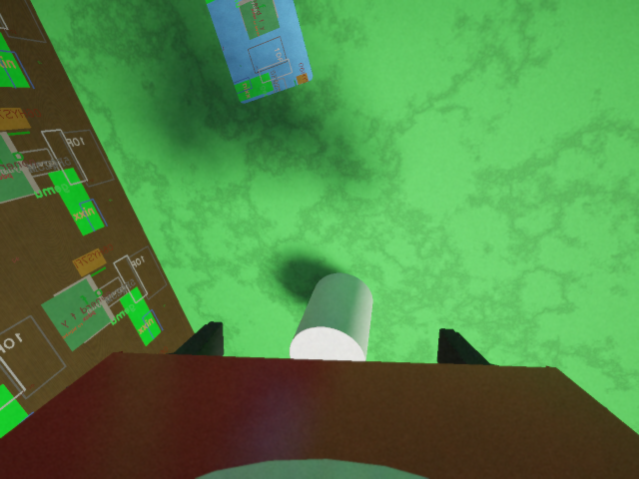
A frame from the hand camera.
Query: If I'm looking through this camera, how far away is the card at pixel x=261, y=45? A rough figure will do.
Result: 203 millimetres
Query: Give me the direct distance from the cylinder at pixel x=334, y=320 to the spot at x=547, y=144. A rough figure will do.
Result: 167 millimetres
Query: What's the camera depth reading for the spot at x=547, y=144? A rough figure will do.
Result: 191 millimetres
